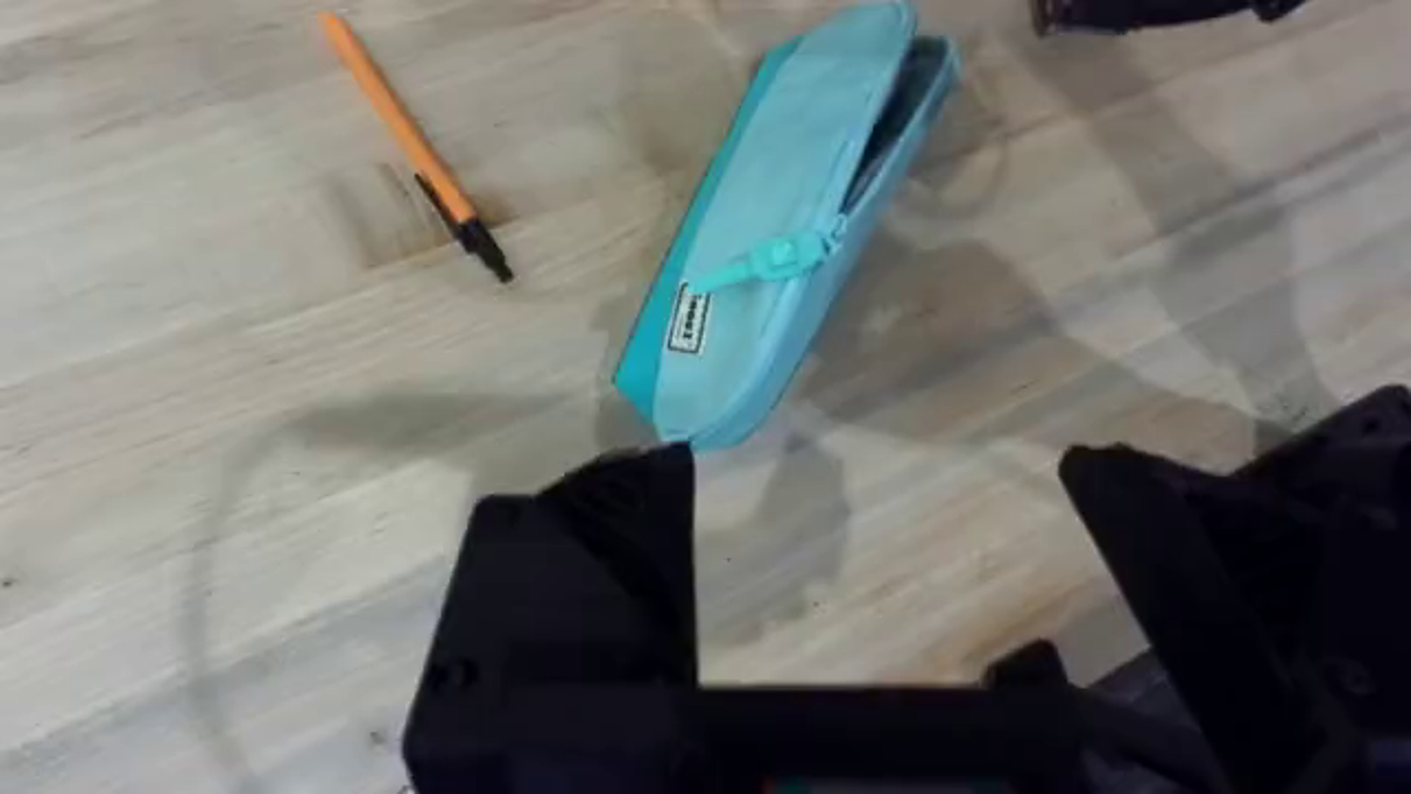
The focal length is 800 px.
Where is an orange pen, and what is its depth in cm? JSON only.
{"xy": [448, 197], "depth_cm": 37.7}
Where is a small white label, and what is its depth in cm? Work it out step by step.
Position in the image: (693, 305)
Opposite edges: (683, 351), (694, 297)
Apparent size = √((694 − 683)² + (351 − 297)²) = 55 px
Real size ≈ 2.5 cm
Distance from the camera = focal length × real size ÷ apparent size = 800 × 2.5 ÷ 55 = 36.4 cm
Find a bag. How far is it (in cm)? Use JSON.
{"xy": [834, 117], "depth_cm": 34.8}
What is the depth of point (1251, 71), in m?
0.531
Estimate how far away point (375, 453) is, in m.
0.370
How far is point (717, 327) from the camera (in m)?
0.356
